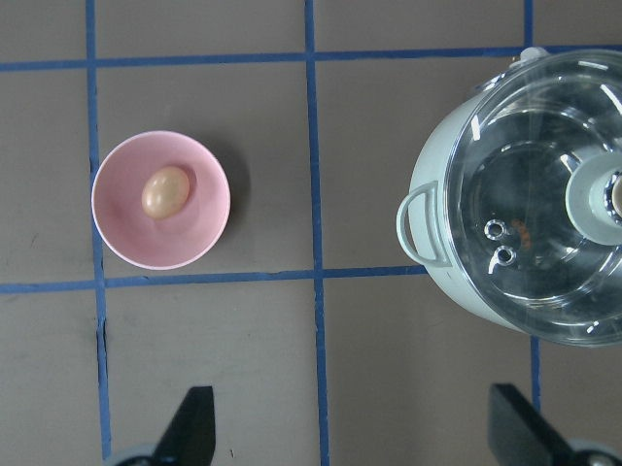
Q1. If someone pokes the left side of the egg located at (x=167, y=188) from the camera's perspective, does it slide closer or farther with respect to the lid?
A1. closer

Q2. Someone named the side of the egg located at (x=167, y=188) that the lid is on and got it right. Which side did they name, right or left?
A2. right

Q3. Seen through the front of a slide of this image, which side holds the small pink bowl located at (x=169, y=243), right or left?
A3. left

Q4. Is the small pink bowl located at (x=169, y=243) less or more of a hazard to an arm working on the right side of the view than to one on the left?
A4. less

